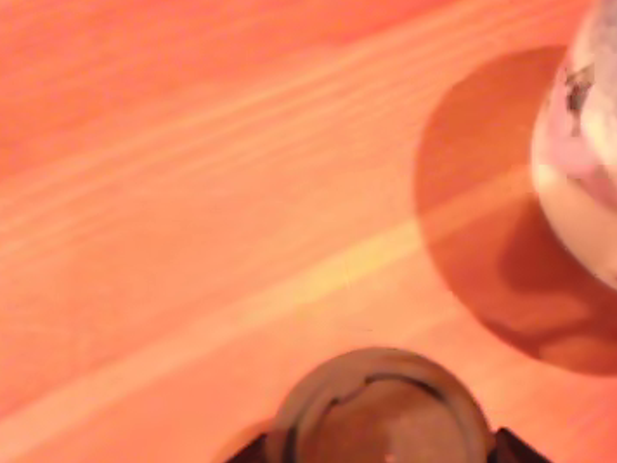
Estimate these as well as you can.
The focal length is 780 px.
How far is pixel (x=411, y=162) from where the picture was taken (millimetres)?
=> Around 184 millimeters.
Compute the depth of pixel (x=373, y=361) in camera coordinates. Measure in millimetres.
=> Around 120 millimeters.
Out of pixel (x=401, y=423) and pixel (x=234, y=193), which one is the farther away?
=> Pixel (x=234, y=193).
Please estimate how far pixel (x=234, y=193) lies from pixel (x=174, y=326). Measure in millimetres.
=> Around 33 millimeters.
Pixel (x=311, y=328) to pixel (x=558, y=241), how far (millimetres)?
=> Around 62 millimeters.
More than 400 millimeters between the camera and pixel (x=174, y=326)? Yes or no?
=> No.
